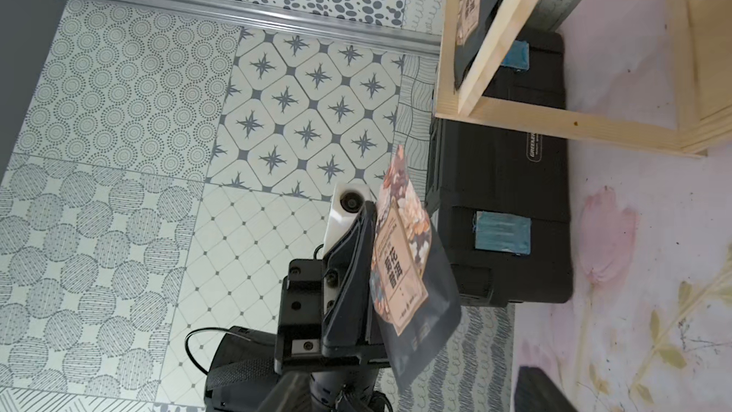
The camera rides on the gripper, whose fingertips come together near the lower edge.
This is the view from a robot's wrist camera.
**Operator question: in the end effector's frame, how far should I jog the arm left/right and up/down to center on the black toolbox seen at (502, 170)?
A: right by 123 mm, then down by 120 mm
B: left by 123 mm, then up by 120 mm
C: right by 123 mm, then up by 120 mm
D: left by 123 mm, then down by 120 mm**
A

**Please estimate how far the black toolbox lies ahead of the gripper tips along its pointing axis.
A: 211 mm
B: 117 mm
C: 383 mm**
C

